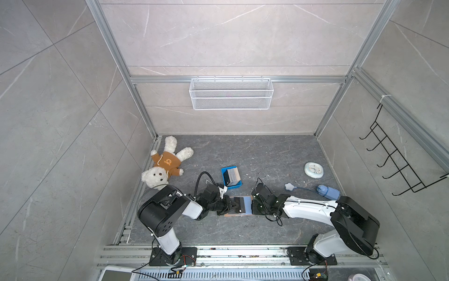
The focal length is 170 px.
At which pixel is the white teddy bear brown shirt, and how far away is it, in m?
(166, 163), 0.974 m
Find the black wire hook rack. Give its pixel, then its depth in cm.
(387, 145), 73.6 cm
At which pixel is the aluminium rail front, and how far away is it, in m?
(223, 263), 0.740 m
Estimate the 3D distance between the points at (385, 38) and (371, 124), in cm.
37.8
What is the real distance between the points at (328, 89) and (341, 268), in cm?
90.9
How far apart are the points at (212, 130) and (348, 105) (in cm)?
85.0
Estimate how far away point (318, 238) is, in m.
0.642
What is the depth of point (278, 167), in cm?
106.0
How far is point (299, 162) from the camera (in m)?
1.082
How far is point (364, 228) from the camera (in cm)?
45.0
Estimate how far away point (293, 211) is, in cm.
58.9
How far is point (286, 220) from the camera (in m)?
0.853
